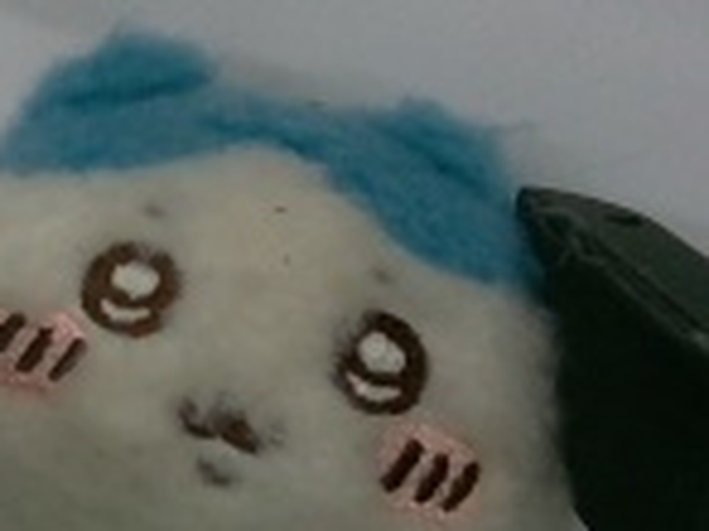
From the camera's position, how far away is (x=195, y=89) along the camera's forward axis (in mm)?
82

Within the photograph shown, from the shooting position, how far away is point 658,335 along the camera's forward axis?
0.076 m

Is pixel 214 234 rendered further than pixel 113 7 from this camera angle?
No

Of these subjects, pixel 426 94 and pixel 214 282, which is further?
pixel 426 94

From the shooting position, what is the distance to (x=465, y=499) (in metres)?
0.075

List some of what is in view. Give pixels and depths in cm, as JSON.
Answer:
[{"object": "small white plush toy", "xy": [229, 412], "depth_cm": 7.0}]

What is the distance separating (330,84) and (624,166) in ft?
0.113

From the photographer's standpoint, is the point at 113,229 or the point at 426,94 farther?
the point at 426,94

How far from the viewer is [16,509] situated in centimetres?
7.2

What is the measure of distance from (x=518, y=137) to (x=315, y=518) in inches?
2.69

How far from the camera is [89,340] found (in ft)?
0.230

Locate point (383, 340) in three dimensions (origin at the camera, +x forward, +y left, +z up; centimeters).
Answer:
(7.4, -0.2, -0.5)

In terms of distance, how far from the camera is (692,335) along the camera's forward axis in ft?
0.241

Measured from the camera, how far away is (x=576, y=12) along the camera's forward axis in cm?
13.2

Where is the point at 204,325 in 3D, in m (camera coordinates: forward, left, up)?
(0.071, 0.010, -0.004)

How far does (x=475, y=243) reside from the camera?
0.080 m

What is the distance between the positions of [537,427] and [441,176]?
0.063ft

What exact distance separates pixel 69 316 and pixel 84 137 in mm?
15
